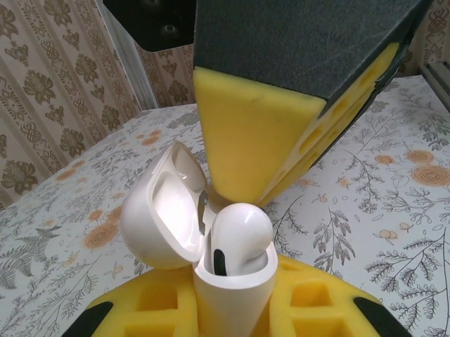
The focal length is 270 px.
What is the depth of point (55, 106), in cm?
61.6
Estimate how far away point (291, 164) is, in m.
0.074
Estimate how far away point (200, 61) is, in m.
0.066
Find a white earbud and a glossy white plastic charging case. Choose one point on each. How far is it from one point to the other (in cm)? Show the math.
White earbud: at (241, 231), depth ≈ 6.5 cm
Glossy white plastic charging case: at (164, 233), depth ≈ 5.6 cm
Gap across the image ≈ 1.6 cm
Depth gap = 6.5 − 5.6 = 0.9 cm
Distance = √(gap across the image² + depth gap²) = √(1.6² + 0.9²) = 1.8 cm
